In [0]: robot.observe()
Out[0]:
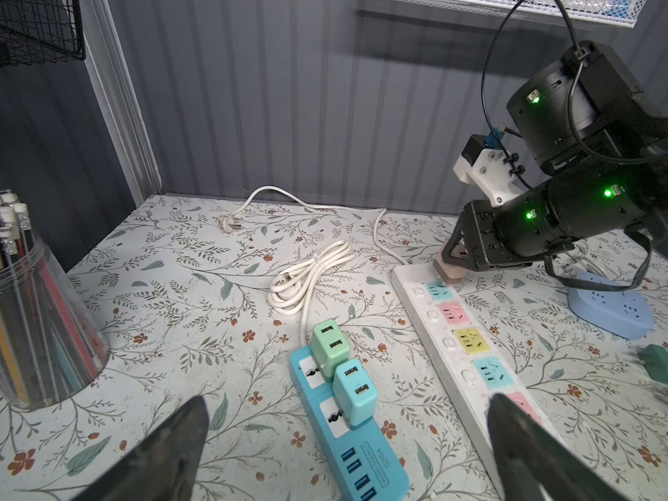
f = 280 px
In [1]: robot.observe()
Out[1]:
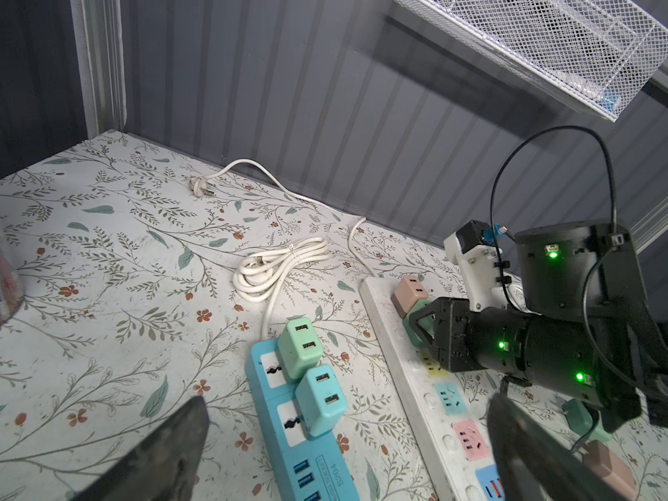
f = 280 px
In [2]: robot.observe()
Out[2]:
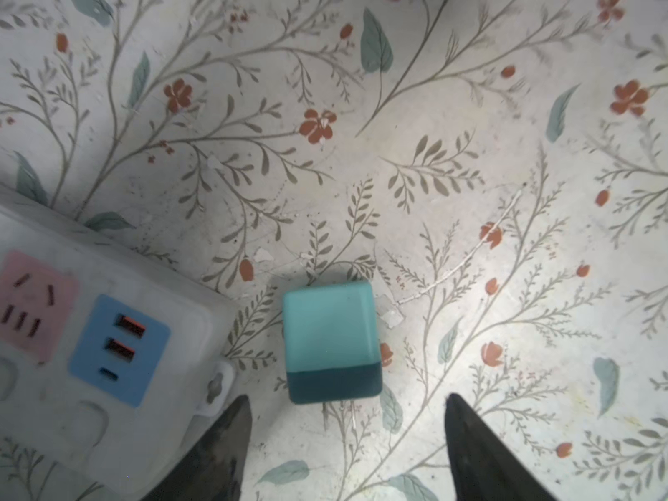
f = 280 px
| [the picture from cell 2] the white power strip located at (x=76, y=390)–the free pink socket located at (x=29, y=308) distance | 3.8 cm |
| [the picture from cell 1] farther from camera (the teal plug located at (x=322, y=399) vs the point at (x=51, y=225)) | the point at (x=51, y=225) |
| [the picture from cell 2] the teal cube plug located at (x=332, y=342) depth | 12.1 cm |
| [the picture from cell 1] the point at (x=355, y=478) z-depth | 26.3 cm |
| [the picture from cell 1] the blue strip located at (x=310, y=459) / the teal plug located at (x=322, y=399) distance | 5.2 cm |
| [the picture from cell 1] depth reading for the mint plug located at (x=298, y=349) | 25.4 cm |
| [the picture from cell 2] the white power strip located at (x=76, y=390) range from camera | 12.0 cm |
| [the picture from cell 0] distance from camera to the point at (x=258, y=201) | 66.1 cm |
